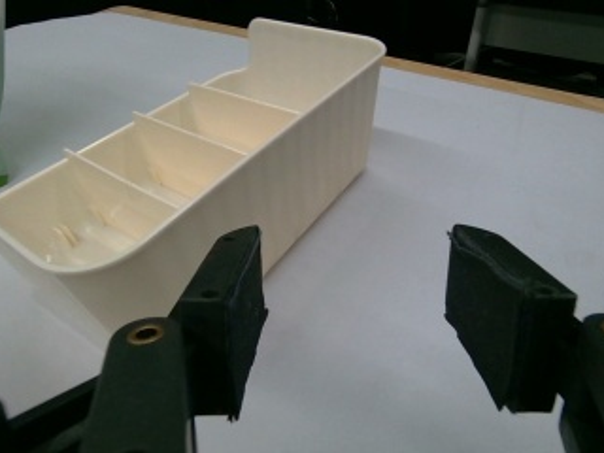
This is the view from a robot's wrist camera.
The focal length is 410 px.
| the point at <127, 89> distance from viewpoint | 0.445 meters |
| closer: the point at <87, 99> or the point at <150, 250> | The point at <150, 250> |
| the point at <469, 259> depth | 0.085 meters |
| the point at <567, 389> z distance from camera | 0.066 meters |
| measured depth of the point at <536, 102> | 0.384 meters |
